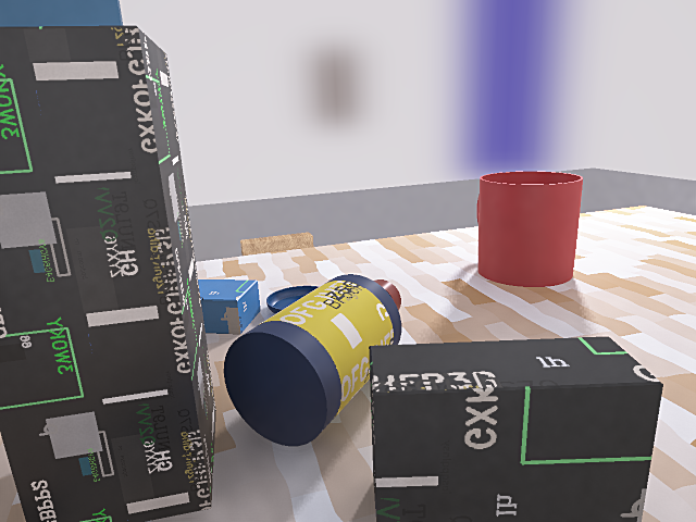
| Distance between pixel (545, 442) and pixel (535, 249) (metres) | 0.303 |
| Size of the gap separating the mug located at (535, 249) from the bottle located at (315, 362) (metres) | 0.158 |
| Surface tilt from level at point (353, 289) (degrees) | 18 |
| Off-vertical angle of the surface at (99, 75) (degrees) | 0 |
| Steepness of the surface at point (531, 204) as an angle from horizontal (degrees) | 90 |
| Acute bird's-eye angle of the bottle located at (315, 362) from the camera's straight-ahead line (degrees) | 29 |
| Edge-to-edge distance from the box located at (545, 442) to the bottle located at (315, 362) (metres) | 0.025 |
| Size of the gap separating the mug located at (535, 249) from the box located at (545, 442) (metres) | 0.254 |
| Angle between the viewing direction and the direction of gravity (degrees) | 73 |
